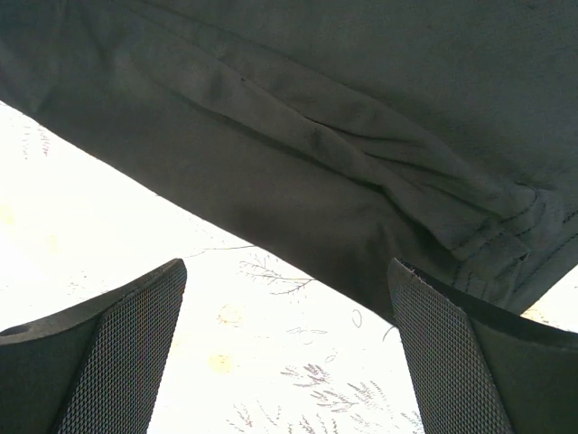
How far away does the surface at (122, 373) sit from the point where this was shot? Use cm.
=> 9.3
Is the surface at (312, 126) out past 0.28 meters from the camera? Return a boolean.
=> False
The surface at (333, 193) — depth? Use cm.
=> 18.4
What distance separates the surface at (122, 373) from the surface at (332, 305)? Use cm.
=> 12.6
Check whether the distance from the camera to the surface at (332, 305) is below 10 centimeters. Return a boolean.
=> False
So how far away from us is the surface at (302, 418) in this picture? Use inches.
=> 8.7
